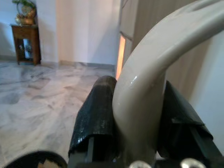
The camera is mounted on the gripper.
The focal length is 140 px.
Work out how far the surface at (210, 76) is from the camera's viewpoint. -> 81.8 centimeters
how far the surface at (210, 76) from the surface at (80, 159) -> 95.6 centimeters
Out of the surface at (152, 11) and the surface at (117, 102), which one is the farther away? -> the surface at (152, 11)
